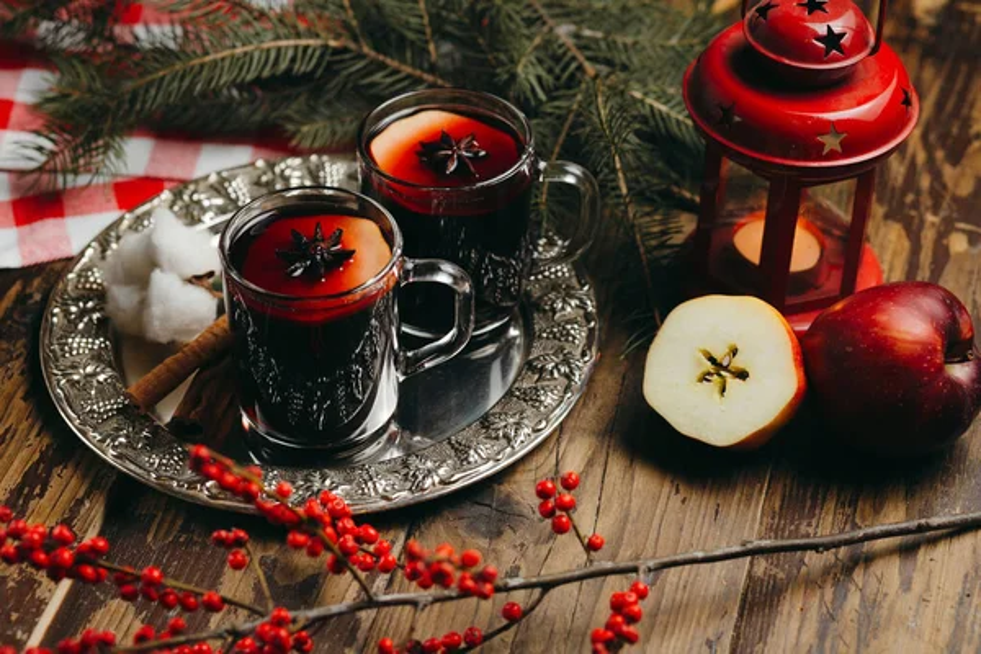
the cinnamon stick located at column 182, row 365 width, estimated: 1.2 centimetres.
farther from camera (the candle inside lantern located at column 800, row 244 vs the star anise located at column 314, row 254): The candle inside lantern.
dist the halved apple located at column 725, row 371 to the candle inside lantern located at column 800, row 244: 12.1 centimetres.
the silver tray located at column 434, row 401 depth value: 83.1 centimetres.
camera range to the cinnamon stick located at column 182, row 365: 81.7 centimetres.
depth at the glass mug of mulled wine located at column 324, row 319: 75.1 centimetres.
